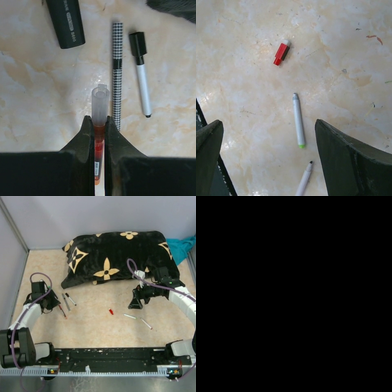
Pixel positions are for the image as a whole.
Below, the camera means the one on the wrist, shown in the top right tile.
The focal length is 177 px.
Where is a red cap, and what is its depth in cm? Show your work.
Location: (281, 52)
Opposite edges: (276, 64), (286, 44)
Size in the image = sqrt((286 - 276)^2 + (64 - 44)^2) = 22 px
Physical size ≈ 3.4 cm
Depth = focal length * physical size / size in the image = 177 * 3.4 / 22 = 27.4 cm
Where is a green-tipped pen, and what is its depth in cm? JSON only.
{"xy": [298, 125], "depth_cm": 26.5}
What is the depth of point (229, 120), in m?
0.327
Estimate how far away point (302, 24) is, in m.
0.268
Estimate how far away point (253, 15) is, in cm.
30.5
